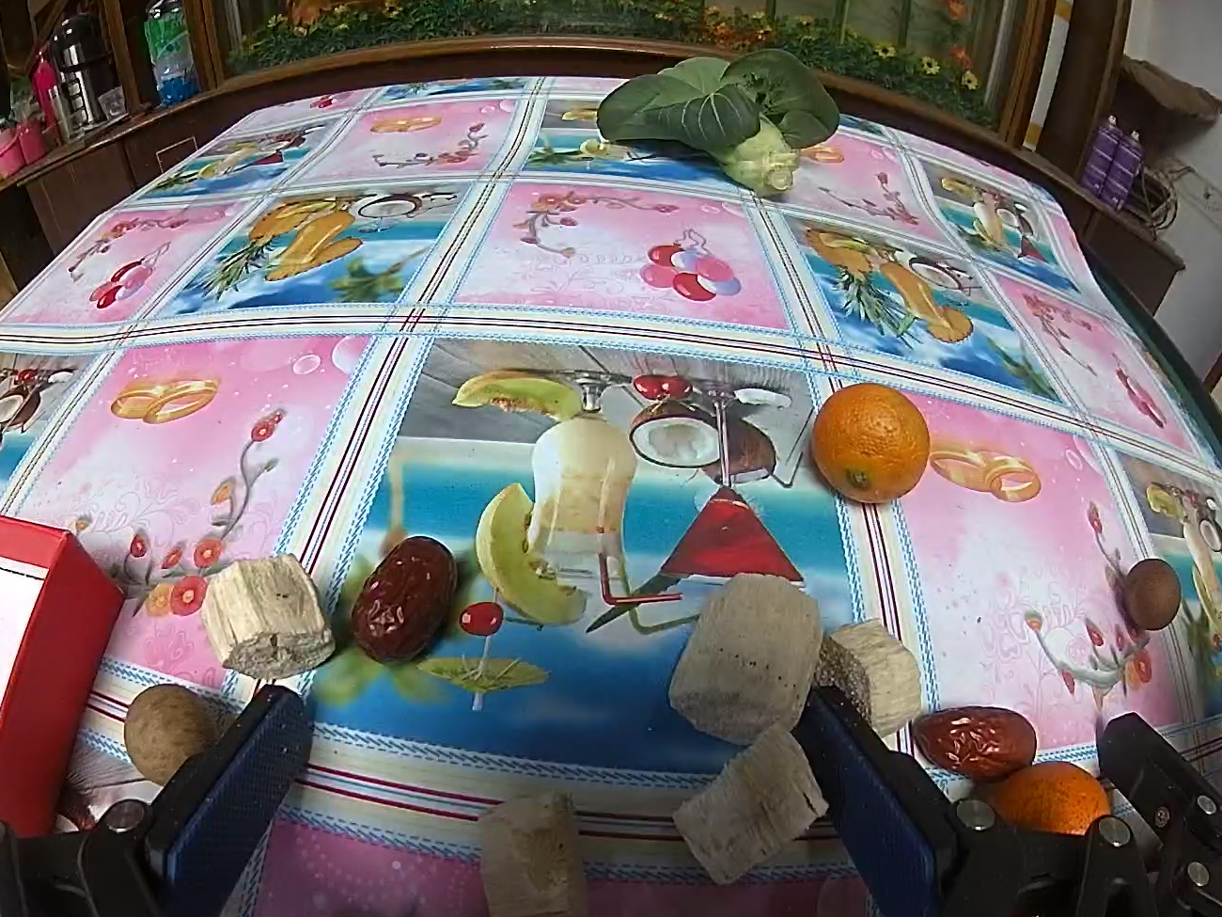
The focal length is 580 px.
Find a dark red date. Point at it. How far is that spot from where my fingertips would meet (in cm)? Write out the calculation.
Where the fingertips would meet: at (551, 674), depth ~ 13.1 cm
Dark red date: at (404, 597), depth ~ 11.2 cm
Ahead = object depth - fingertip depth = 11.2 - 13.1 = -1.9 cm
Right of the fingertips ~ -2.9 cm
Down from the fingertips ~ -2.0 cm
Total distance = sqrt(ahead**2 + right**2 + down**2) = sqrt((-1.9)**2 + (-2.9)**2 + (-2.0)**2) = 4.0 cm
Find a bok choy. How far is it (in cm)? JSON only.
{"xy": [717, 111], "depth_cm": 25.3}
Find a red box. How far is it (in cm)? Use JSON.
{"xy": [78, 581], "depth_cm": 10.3}
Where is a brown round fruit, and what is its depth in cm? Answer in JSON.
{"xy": [168, 733], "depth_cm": 8.8}
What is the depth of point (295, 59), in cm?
84.8
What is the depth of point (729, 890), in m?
0.09
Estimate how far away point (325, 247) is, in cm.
23.0
